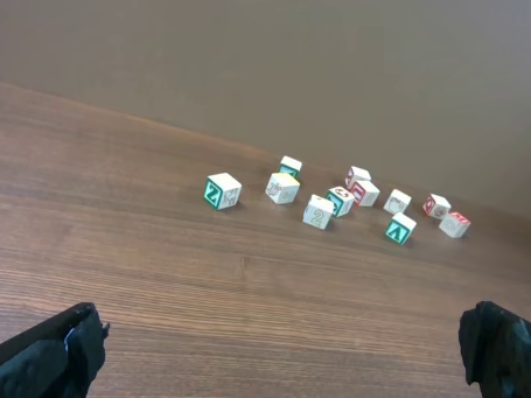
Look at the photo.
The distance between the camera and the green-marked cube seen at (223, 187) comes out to 17.2 inches.
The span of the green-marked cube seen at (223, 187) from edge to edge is 1.6 inches.
